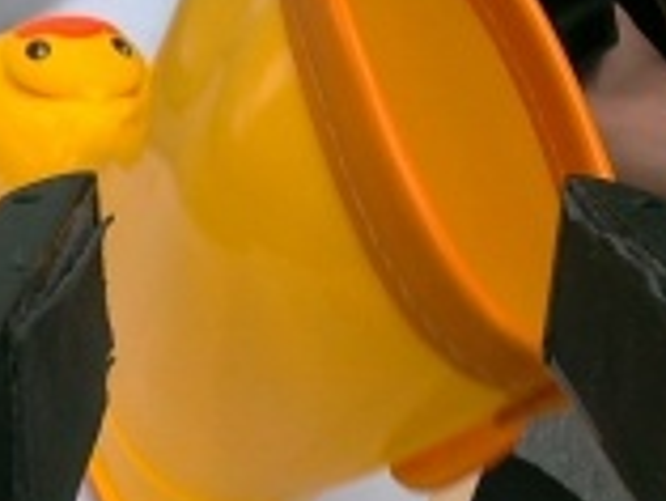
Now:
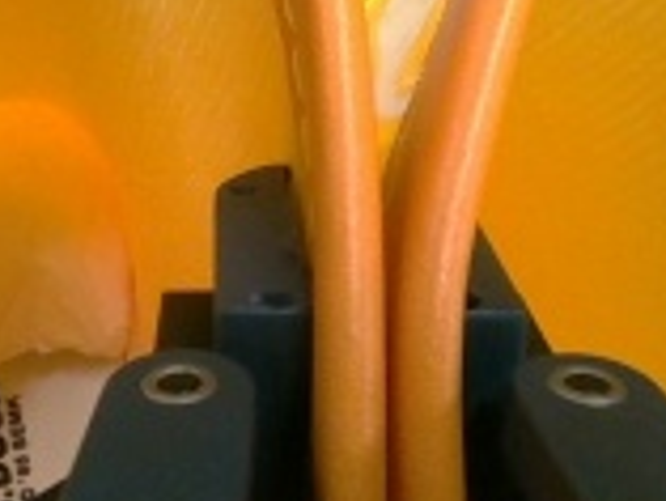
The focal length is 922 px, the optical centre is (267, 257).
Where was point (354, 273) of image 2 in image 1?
moved
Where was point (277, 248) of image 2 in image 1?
on the gripper
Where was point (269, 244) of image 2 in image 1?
on the gripper
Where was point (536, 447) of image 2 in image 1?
on the gripper
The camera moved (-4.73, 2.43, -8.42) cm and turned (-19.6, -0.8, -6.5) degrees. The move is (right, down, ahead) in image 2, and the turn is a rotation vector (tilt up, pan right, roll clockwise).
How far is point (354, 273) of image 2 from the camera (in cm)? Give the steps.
Same point in image 1: it moved, so can't triangulate
Estimated depth ≈ 8.5 cm
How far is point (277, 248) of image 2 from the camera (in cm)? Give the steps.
Same point in image 1: it moves with the camera, so can't triangulate
Estimated depth ≈ 9.7 cm
